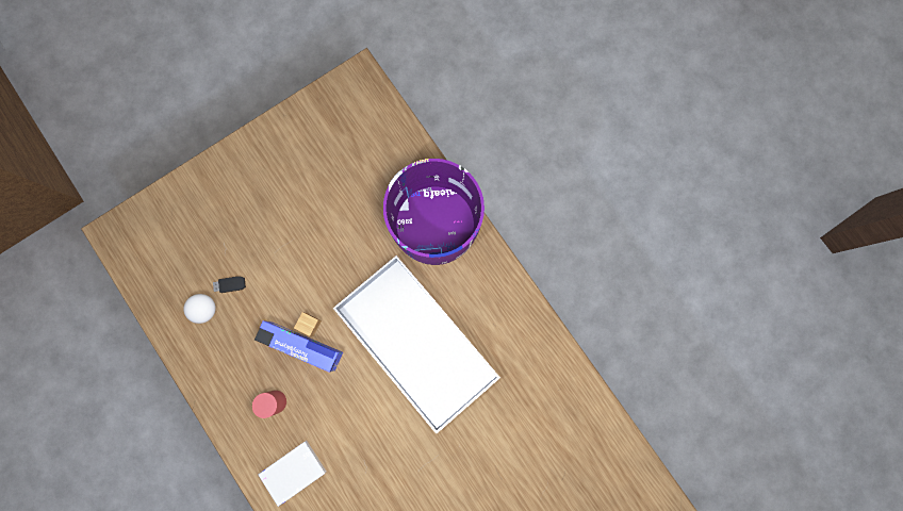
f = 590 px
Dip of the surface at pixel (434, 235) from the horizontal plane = 0 deg
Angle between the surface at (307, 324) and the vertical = 89 deg
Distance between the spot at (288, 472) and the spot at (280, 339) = 188 millimeters
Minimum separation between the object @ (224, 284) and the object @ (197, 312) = 11 millimeters
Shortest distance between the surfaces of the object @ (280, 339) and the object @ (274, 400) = 57 millimeters
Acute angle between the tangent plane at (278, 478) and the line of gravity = 90 deg
